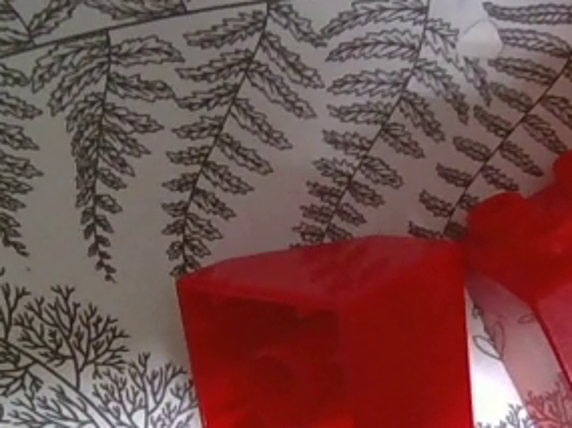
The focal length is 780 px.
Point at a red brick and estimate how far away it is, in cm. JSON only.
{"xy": [326, 372], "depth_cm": 10.6}
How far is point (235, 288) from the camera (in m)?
0.110
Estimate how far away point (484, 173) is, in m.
0.127
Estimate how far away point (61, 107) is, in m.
0.111
